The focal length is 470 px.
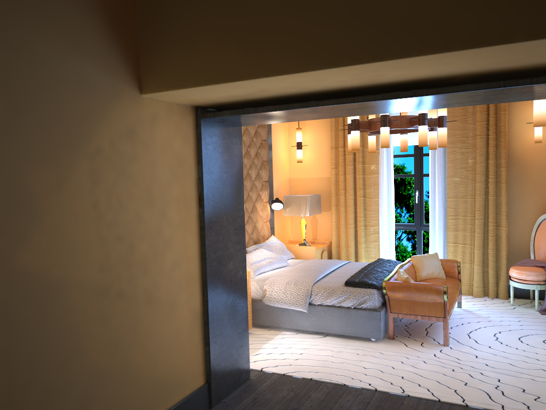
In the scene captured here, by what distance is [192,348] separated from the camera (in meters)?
3.32

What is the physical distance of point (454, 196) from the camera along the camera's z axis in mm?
6478

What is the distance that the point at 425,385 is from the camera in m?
3.75

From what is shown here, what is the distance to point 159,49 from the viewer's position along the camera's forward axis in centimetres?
276

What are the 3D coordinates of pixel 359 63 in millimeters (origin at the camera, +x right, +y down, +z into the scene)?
(413, -722, 2251)

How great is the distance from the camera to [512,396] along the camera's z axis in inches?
139

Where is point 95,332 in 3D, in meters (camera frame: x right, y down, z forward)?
(-0.95, 0.63, 2.54)

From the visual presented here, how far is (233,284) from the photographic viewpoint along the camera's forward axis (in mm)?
3748

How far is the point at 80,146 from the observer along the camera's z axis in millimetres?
2446

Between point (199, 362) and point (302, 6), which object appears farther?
point (199, 362)

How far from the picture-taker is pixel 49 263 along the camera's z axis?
2.28 m

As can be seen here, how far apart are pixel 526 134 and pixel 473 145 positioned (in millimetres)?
651

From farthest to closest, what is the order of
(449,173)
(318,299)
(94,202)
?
(449,173), (318,299), (94,202)

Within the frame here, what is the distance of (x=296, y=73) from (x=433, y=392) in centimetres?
265

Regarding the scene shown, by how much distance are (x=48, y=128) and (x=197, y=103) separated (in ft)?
3.73

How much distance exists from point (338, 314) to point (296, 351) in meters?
0.61

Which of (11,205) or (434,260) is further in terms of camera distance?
(434,260)

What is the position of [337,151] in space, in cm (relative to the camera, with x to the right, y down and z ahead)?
(98, -96, 716)

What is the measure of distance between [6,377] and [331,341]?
3.30 m

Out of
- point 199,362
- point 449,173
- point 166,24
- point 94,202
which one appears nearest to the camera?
point 94,202

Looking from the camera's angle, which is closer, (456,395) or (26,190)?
(26,190)

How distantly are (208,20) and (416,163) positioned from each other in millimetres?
5090

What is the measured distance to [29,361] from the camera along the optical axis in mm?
2186
